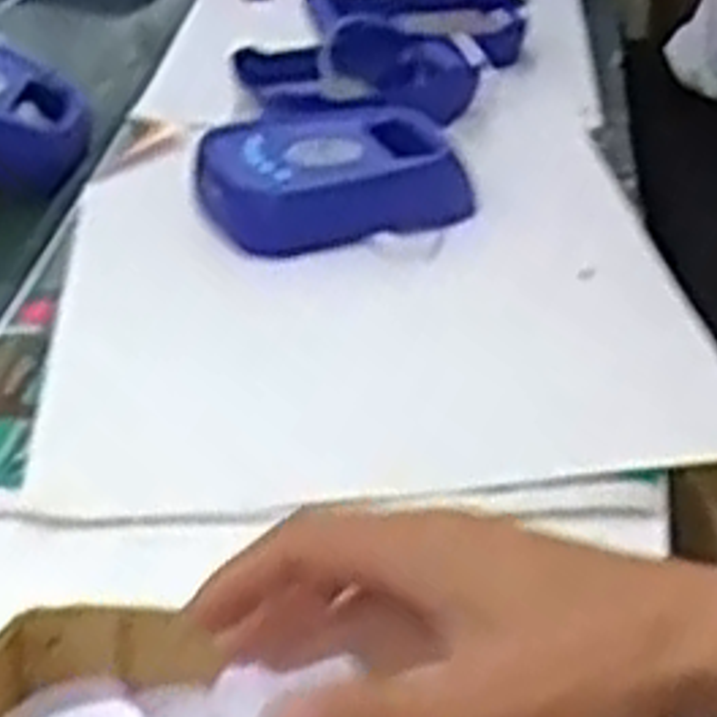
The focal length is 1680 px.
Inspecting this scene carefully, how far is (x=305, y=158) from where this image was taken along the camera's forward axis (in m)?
1.093

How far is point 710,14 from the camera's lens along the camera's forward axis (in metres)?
1.583

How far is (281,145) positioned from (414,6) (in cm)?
30.3

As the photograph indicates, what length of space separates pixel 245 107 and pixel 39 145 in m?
0.147

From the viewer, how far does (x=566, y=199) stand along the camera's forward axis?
1.134 meters

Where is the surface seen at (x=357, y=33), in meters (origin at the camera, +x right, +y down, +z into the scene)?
(-0.001, -0.254, 1.315)

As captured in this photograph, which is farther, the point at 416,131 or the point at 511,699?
the point at 416,131

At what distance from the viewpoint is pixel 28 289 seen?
101.3cm

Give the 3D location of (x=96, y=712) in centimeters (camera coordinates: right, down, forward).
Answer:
(-9.6, 13.0, 63.1)

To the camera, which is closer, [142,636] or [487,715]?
[487,715]

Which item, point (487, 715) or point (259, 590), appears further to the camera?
point (259, 590)

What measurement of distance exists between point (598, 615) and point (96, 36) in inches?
51.05

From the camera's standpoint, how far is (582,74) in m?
1.342

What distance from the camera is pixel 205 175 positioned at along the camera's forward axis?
108.3 cm

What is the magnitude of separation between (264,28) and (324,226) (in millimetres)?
401

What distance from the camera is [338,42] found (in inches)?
51.43

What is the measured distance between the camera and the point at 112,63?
1679 mm

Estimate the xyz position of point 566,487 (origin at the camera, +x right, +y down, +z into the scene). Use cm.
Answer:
(9.9, 6.1, 79.3)

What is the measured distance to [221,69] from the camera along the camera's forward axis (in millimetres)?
1291

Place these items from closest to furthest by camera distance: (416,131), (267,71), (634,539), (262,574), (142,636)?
1. (262,574)
2. (142,636)
3. (634,539)
4. (416,131)
5. (267,71)

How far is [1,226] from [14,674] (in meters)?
0.585

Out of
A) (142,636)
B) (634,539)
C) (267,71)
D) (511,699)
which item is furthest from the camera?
(267,71)

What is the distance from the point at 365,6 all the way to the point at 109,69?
408 mm
